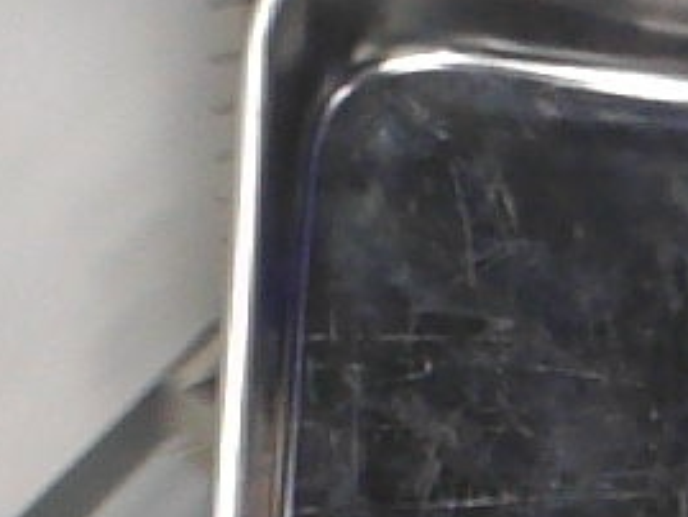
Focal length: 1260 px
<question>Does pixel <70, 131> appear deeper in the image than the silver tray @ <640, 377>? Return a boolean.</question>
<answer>true</answer>
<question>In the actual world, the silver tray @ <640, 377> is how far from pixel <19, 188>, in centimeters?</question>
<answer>64.2 centimeters</answer>
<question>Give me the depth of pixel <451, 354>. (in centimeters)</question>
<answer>Pixel <451, 354> sits about 17.1 centimeters away.</answer>
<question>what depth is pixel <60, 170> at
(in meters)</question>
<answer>Close to 0.792 meters.</answer>
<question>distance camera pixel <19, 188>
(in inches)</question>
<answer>30.2 inches, roughly.</answer>
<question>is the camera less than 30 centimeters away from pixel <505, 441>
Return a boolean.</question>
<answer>true</answer>
